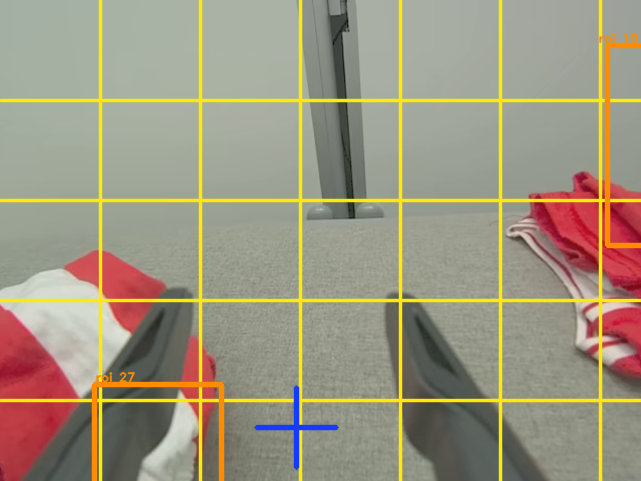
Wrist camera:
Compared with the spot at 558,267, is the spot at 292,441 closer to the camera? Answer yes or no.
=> yes
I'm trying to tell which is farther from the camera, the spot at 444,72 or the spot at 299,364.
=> the spot at 444,72
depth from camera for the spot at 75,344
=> about 17.4 centimeters
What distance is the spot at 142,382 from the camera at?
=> about 7.6 centimeters
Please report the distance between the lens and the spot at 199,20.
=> about 61.4 centimeters
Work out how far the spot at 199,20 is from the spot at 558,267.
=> about 51.4 centimeters
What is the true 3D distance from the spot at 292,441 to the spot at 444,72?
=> about 51.4 centimeters
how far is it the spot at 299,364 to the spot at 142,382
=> about 17.8 centimeters
